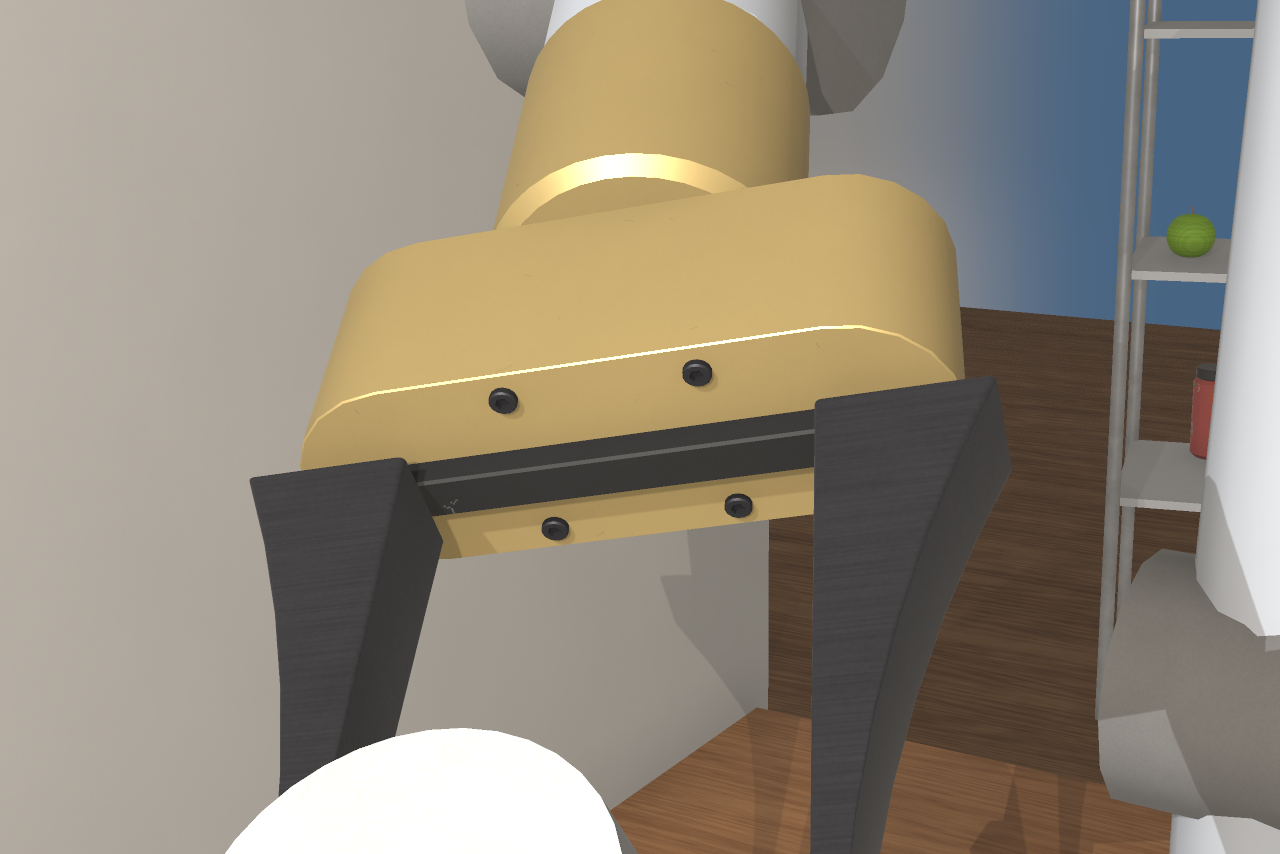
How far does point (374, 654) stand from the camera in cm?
29.2

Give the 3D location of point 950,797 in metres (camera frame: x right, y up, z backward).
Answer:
(0.139, -0.166, -0.822)

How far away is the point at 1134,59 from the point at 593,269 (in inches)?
82.17

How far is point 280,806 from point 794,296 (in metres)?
0.132

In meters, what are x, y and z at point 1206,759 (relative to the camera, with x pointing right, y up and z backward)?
(0.156, -0.091, -0.505)

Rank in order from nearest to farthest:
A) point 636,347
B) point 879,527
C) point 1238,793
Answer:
1. point 879,527
2. point 636,347
3. point 1238,793

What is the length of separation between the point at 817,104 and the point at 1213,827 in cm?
24.1

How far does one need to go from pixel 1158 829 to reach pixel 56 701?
1.561ft

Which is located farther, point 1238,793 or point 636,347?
point 1238,793

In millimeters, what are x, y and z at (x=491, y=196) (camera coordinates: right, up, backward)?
(-55, 86, -687)

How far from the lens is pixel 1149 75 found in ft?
8.447

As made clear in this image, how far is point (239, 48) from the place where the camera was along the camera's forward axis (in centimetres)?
56.9

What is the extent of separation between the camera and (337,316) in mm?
622

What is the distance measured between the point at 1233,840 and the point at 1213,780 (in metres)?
0.022

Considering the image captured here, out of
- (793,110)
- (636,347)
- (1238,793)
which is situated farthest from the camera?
(1238,793)

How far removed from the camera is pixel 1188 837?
53.0 cm

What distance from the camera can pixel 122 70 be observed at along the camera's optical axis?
1.740 feet

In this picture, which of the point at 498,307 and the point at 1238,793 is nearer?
the point at 498,307

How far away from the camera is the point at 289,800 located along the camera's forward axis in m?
0.212

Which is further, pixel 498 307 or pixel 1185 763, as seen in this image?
pixel 1185 763

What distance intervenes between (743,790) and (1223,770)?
13.94 inches

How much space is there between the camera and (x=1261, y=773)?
0.497 meters

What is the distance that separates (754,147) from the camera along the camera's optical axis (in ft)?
1.139
